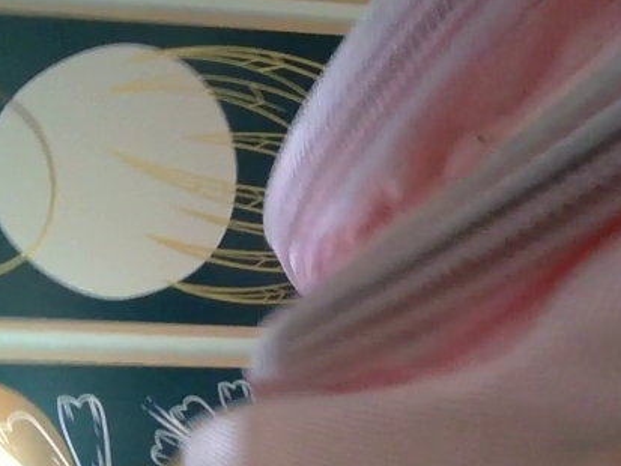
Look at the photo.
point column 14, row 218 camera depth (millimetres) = 576
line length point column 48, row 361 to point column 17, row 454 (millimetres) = 102
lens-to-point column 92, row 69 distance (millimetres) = 596
